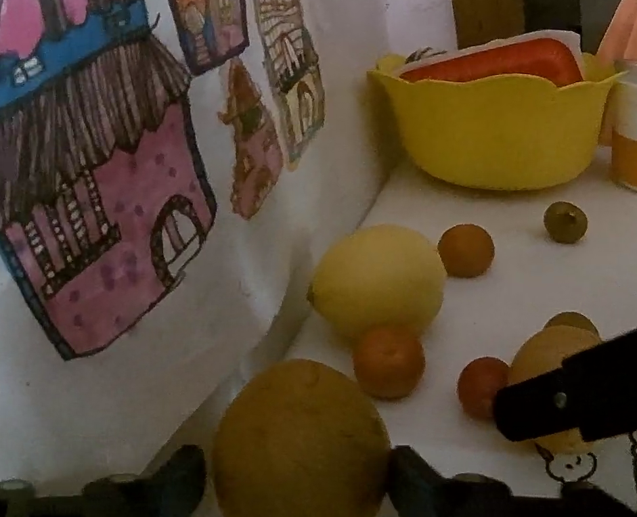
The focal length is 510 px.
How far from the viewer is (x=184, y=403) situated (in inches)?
5.93

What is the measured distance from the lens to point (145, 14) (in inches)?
4.98

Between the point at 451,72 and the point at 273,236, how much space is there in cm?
26.4

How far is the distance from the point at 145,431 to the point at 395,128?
404mm

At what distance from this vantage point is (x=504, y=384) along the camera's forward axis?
0.180 m

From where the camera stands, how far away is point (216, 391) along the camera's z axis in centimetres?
18.2

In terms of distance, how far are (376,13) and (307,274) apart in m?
0.319

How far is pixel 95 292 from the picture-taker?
0.398ft

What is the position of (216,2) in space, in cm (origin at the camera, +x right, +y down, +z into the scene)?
(-3.4, -9.2, 15.9)

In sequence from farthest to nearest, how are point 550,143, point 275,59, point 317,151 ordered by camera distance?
point 550,143 → point 317,151 → point 275,59

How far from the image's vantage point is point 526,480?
15.6 centimetres

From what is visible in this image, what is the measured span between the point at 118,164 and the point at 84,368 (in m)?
0.055

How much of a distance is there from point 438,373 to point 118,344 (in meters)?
0.142

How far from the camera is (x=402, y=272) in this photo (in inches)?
8.58

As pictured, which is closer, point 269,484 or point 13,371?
point 13,371

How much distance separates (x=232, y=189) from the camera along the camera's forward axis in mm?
173

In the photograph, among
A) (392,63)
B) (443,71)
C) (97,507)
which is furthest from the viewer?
(392,63)

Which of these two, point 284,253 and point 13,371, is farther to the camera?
point 284,253

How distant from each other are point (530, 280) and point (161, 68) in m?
0.226

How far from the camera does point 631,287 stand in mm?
252

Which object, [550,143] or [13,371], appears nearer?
[13,371]

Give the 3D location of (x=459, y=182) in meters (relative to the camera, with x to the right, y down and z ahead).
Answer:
(0.110, -0.061, 0.380)

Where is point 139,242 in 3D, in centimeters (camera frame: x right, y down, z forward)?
(-5.0, -0.5, 13.5)
